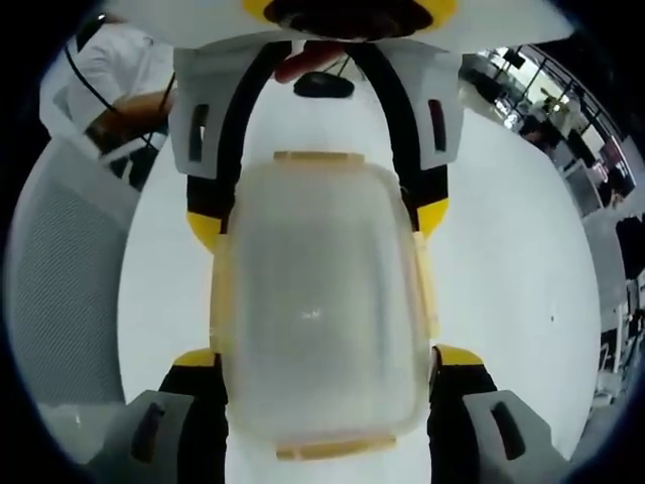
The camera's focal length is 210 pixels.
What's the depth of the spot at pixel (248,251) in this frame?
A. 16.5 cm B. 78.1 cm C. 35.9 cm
A. 16.5 cm
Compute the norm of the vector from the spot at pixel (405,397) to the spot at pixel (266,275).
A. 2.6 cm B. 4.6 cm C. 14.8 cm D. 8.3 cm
C. 14.8 cm
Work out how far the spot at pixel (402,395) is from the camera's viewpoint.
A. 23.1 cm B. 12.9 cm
B. 12.9 cm
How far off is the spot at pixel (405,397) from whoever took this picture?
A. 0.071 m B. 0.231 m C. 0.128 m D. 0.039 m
C. 0.128 m
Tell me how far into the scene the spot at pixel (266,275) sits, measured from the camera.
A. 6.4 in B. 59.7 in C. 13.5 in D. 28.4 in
A. 6.4 in
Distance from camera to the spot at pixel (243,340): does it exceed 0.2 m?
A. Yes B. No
B. No
